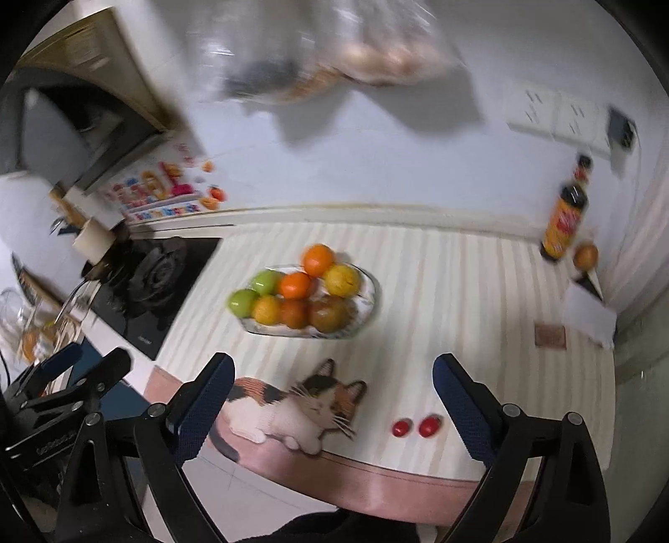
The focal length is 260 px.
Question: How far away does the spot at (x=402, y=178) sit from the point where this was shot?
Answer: It's about 0.473 meters away.

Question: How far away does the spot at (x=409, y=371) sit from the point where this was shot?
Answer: It's about 0.380 meters away.

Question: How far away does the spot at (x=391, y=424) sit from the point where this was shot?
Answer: It's about 0.339 meters away.

